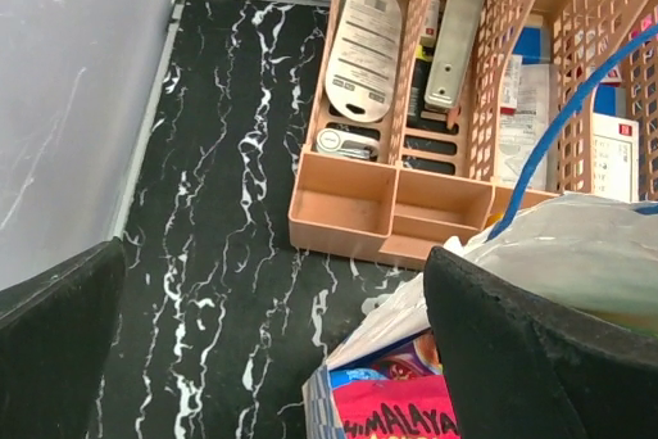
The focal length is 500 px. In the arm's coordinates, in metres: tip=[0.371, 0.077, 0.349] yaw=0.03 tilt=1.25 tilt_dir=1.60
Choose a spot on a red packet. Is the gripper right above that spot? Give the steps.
Red packet: at (399, 421)
Where the gripper would land: (280, 348)
Offset right in the image ≈ 0.071 m
Offset up in the image ≈ -0.054 m
Image right, in the arm's axes = (cos(yaw), sin(yaw)) = (cos(0.03), sin(0.03)) = (1.000, 0.030)
Image up, in the arm's axes = (-sin(yaw), cos(yaw)) = (-0.030, 1.000)
Move = offset right * image right + offset up * image up = 0.071 * (1.000, 0.030) + (-0.054) * (-0.030, 1.000) = (0.073, -0.052) m
Target = tip + move = (0.371, 0.077) + (0.073, -0.052) = (0.444, 0.025) m
Distance to move = sqrt(0.073^2 + (-0.052)^2) = 0.090 m
Lined up (within 0.02 m)? 0.090 >= 0.02, so no
